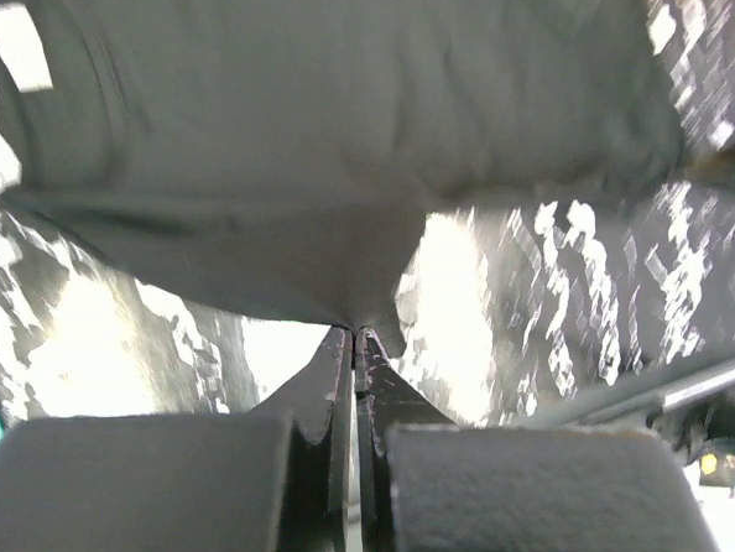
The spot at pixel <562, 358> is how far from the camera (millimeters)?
around 473 millimetres
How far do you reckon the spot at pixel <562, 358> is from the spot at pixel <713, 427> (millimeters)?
around 211 millimetres
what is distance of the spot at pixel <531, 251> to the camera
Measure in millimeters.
around 452 millimetres
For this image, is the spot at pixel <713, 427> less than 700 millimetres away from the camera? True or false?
true
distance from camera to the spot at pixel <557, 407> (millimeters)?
around 475 millimetres
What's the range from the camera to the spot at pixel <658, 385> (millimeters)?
around 526 millimetres
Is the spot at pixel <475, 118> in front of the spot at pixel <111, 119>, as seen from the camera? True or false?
false
